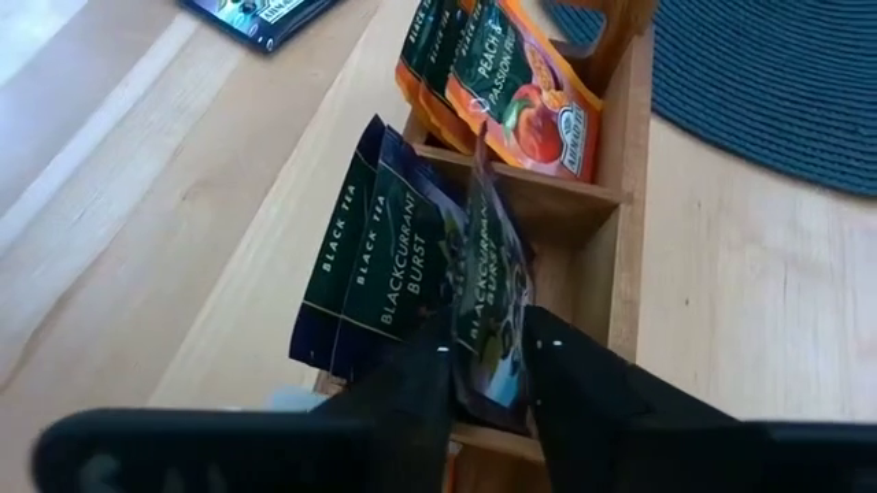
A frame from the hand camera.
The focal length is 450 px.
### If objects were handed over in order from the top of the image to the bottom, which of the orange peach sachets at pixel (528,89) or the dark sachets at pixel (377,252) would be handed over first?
the orange peach sachets

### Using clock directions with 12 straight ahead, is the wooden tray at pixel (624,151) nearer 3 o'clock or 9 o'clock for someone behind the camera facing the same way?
3 o'clock

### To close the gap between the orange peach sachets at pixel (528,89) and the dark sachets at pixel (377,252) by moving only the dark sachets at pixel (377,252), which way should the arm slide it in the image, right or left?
right

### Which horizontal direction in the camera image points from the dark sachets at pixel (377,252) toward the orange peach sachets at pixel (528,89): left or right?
right

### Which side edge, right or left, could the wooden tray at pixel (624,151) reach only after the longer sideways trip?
left

